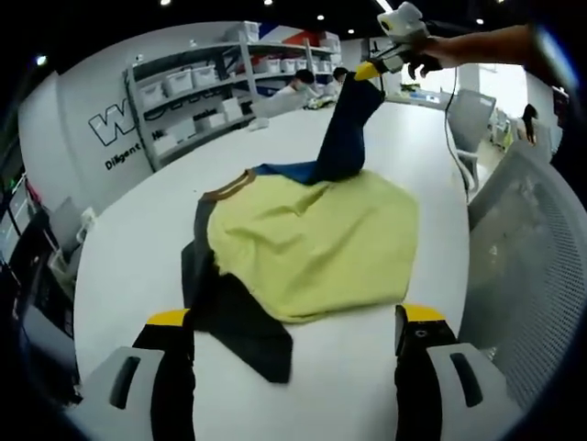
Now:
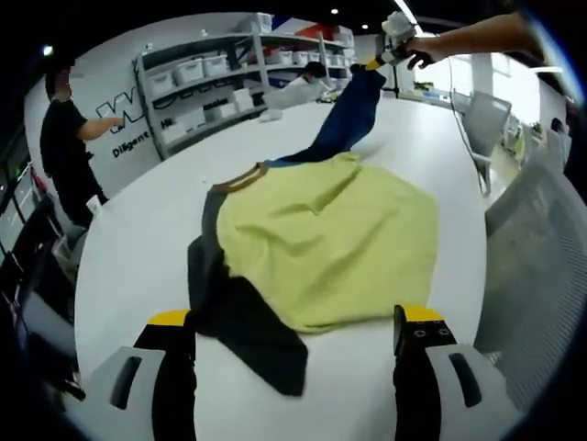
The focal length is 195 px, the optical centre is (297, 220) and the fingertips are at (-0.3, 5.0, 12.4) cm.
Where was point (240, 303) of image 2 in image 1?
[229, 298]
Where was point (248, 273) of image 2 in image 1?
[236, 270]
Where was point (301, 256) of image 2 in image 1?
[285, 254]
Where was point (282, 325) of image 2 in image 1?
[267, 316]
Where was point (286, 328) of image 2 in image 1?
[271, 319]
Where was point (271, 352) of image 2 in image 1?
[259, 342]
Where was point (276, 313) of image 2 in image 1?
[262, 305]
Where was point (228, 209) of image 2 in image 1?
[218, 215]
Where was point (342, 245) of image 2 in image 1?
[323, 243]
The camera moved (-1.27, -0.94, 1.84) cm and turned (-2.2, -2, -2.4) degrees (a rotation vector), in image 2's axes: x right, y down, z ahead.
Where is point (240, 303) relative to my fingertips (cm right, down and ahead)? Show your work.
Same point in image 1: (229, 298)
Lens distortion: small
With the camera's turn undone = (229, 298) rotated by (2.2, 2, 2.4) degrees = (234, 286)
Disparity in y = 286 - 303 = -17 px
Pixels from centre = 286 - 220 = 66 px
Depth = (focal length · move down - pixels from centre · move ahead) / disparity = (195 · (-0.94) - 66 · 1.84) / (-17) = (-183.3 - 121.44) / (-17) = -304.74 / (-17) = 17.9 cm
Right of the camera ≈ -5.7 cm
Down from the camera ≈ 8.4 cm
From the fingertips = (right, down, depth) - fingertips = (-5.7, 8.4, 17.9) - (-0.3, 5.0, 12.4) = (-5.4, 3.4, 5.5) cm
Between the fingers? no
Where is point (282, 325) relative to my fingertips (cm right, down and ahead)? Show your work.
Same point in image 1: (267, 316)
Lens distortion: large, but it mostly cancels out here
With the camera's turn undone = (267, 316) rotated by (2.2, 2, 2.4) degrees = (271, 305)
Disparity in y = 305 - 325 = -20 px
Pixels from centre = 305 - 220 = 85 px
Depth = (focal length · move down - pixels from centre · move ahead) / disparity = (195 · (-0.94) - 85 · 1.84) / (-20) = (-183.3 - 156.4) / (-20) = -339.7 / (-20) = 17.0 cm
Right of the camera ≈ -1.5 cm
Down from the camera ≈ 10.3 cm
From the fingertips = (right, down, depth) - fingertips = (-1.5, 10.3, 17.0) - (-0.3, 5.0, 12.4) = (-1.2, 5.3, 4.6) cm
Between the fingers? no
